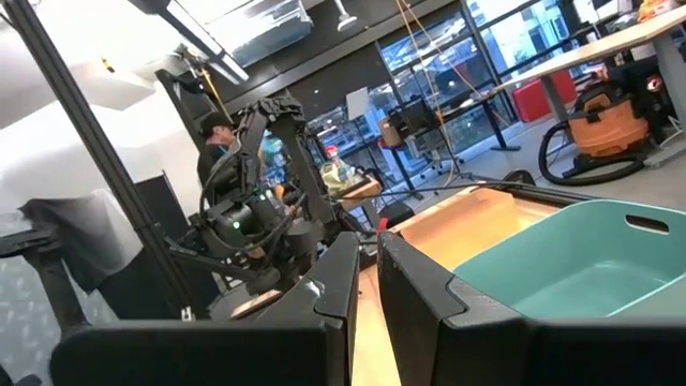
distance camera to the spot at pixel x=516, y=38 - 441 cm
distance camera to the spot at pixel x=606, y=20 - 318 cm
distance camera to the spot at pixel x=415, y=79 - 440 cm
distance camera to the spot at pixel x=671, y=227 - 31 cm
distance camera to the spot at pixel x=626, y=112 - 248 cm
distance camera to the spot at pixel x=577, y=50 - 279 cm
